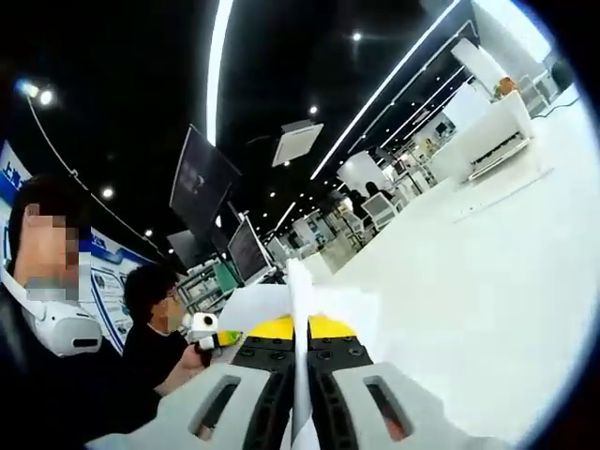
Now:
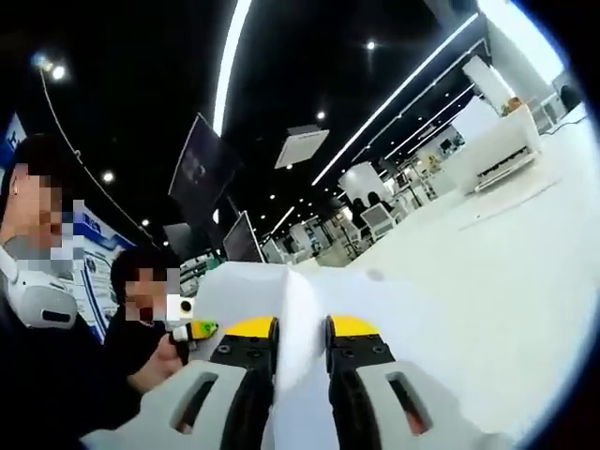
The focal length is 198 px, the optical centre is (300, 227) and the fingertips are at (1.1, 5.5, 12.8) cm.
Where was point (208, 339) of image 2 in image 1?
[233, 345]
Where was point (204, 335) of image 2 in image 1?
[230, 342]
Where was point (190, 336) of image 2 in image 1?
[217, 344]
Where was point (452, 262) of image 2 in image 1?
[445, 258]
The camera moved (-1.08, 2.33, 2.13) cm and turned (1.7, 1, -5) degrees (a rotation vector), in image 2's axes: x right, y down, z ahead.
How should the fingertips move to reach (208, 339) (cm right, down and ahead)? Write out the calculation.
Same point in image 1: (233, 345)
Lens distortion: too large to triangulate
Depth by eye ≈ 22.6 cm
Right of the camera ≈ -13.1 cm
Down from the camera ≈ 16.0 cm
Offset = (right, down, depth) − fingertips = (-13.1, 16.0, 22.6) − (1.1, 5.5, 12.8) = (-14.2, 10.5, 9.8) cm
If I closed now, would that point be between the fingertips? no
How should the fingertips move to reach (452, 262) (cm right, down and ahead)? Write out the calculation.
Same point in image 1: (445, 258)
Lens distortion: too large to triangulate
Depth by eye ≈ 24.1 cm
Right of the camera ≈ 23.9 cm
Down from the camera ≈ 5.6 cm
Offset = (right, down, depth) − fingertips = (23.9, 5.6, 24.1) − (1.1, 5.5, 12.8) = (22.8, 0.1, 11.3) cm
If I closed now, would that point be between the fingertips? no
